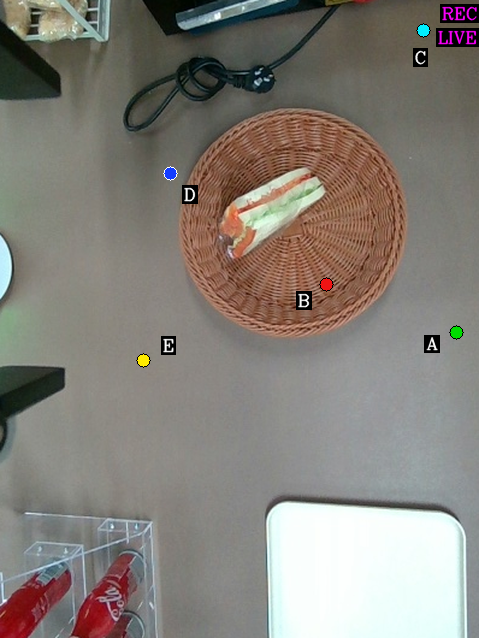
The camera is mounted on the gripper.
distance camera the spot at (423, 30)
roughly 59.8cm

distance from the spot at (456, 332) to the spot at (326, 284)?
roughly 18.2cm

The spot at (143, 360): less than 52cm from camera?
no

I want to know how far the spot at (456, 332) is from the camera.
roughly 61.8cm

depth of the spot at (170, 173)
roughly 67.7cm

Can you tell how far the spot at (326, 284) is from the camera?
roughly 63.4cm

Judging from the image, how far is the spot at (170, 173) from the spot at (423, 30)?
roughly 39.1cm

